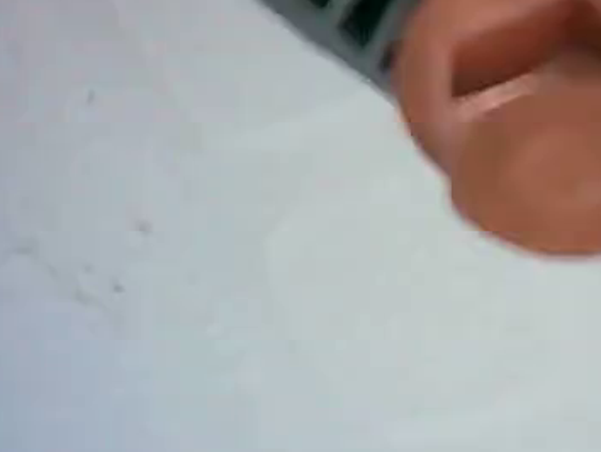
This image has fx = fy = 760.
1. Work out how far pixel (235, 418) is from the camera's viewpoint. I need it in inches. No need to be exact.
roughly 10in
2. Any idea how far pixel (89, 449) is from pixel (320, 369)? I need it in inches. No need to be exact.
roughly 3in
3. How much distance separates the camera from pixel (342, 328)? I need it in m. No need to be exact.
roughly 0.26m
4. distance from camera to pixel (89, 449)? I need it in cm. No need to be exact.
roughly 25cm
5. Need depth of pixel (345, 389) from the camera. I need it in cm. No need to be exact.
roughly 26cm
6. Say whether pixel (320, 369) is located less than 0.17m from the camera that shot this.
no
